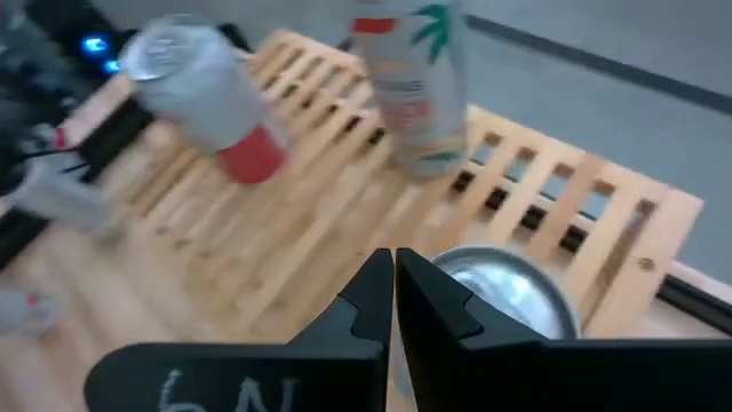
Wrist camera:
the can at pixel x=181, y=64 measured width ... 5 cm
